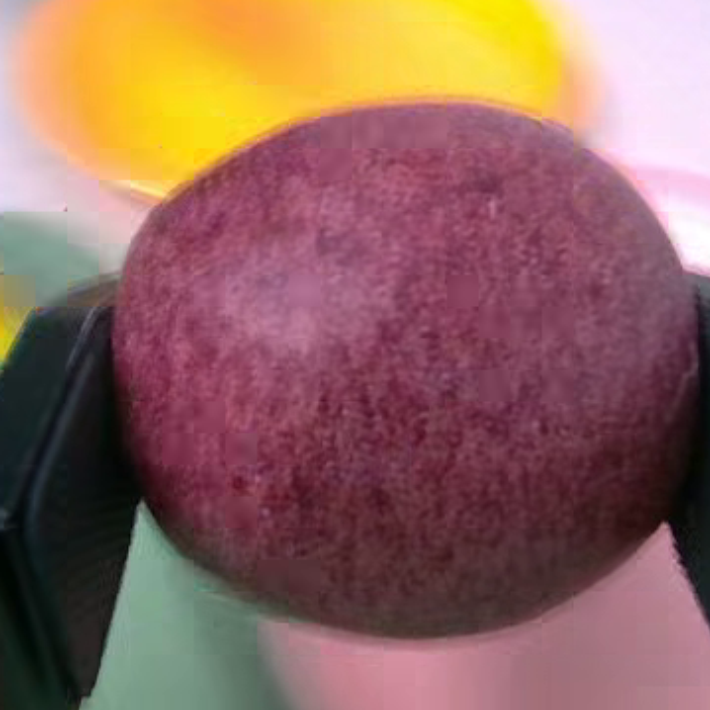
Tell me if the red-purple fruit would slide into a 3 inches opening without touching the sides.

yes

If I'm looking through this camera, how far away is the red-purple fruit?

2.6 inches

